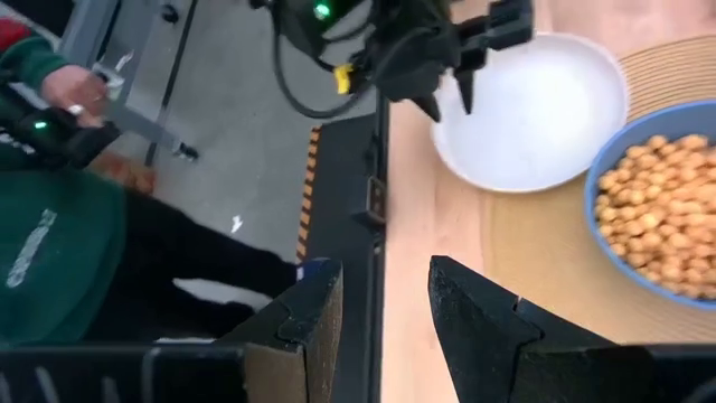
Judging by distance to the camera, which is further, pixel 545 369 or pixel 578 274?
pixel 578 274

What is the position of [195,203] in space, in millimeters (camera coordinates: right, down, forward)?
(-820, -3, 1872)

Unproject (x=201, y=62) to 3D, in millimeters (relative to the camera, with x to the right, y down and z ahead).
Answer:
(-960, -893, 2280)

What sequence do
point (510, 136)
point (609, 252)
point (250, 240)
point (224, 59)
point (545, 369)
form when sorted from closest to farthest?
point (545, 369) < point (609, 252) < point (510, 136) < point (250, 240) < point (224, 59)

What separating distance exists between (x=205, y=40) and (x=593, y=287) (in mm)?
2595

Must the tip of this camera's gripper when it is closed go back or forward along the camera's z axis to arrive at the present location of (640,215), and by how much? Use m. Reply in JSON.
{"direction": "forward", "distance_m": 0.167}

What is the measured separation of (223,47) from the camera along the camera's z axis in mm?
2227

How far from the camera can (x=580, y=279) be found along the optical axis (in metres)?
0.322

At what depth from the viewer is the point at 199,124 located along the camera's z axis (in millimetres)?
2074

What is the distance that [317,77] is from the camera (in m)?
1.778

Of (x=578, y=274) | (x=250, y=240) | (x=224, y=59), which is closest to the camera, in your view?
(x=578, y=274)

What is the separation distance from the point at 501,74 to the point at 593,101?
101mm

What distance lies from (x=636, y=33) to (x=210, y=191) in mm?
1798

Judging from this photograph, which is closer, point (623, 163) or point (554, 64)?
point (623, 163)

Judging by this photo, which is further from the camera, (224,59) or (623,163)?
(224,59)

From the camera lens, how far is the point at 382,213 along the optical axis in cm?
41.0

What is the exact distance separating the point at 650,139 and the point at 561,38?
0.545 ft

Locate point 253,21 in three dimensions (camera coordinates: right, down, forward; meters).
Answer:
(-0.608, -1.097, 2.180)

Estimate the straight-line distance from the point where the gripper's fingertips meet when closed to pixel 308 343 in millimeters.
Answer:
54

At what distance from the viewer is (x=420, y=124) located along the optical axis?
44.7 centimetres

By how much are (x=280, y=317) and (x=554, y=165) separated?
36.8cm

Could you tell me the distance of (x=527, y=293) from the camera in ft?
1.106

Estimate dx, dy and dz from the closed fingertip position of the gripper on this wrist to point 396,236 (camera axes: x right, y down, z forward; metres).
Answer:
(0.037, 0.019, 0.304)

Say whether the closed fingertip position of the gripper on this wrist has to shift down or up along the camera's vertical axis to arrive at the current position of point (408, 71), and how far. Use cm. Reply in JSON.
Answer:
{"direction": "up", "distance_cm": 12.2}

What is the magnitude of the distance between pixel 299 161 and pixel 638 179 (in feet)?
4.799

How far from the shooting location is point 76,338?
23.41 inches

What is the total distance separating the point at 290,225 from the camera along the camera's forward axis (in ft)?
5.116
